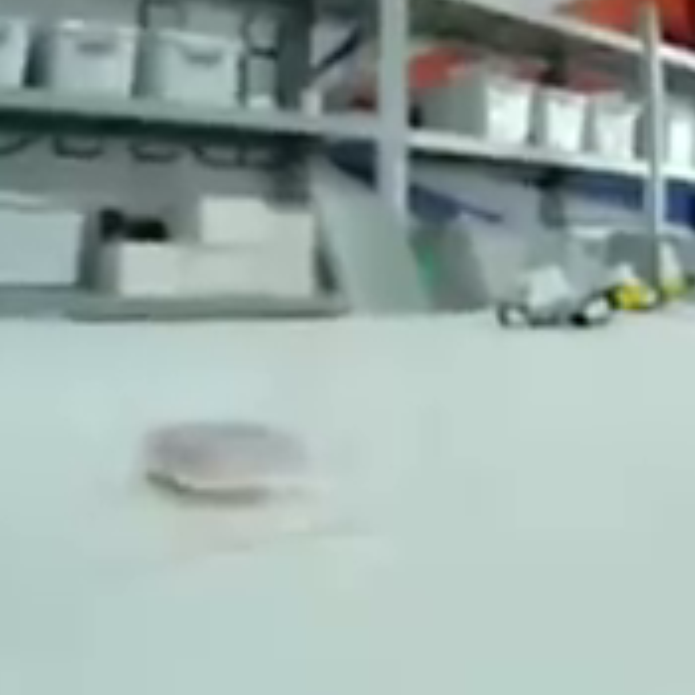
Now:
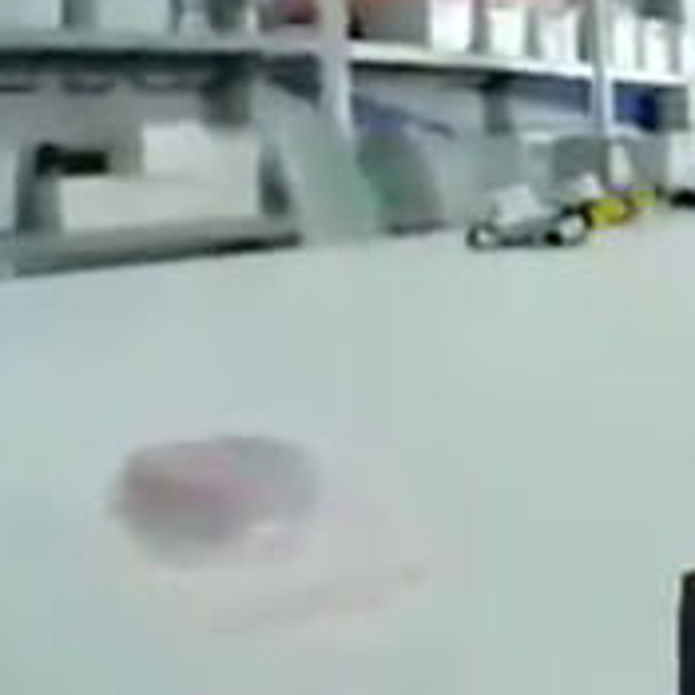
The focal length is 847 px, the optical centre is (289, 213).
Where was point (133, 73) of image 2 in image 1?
[197, 146]
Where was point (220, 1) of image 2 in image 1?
[286, 83]
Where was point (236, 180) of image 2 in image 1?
[291, 256]
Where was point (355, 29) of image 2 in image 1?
[415, 117]
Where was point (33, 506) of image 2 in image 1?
[73, 466]
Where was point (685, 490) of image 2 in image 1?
[622, 491]
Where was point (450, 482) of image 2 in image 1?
[423, 474]
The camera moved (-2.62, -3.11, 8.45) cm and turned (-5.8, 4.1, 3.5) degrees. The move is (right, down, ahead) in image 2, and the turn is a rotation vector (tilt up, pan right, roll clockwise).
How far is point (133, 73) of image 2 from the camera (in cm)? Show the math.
Same point in image 1: (197, 146)
Lens distortion: small
Without the rotation = (197, 146) rotated by (5.8, -4.1, -3.5) degrees = (127, 65)
Disparity in y = 65 - 73 = -8 px, too small to triangulate
Depth by eye ≈ 320.2 cm
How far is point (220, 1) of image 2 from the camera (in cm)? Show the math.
Same point in image 1: (286, 83)
Lens distortion: small
Without the rotation = (286, 83) rotated by (5.8, -4.1, -3.5) degrees = (214, -5)
Disparity in x = 214 - 220 = -6 px, too small to triangulate
Depth by eye ≈ 342.6 cm
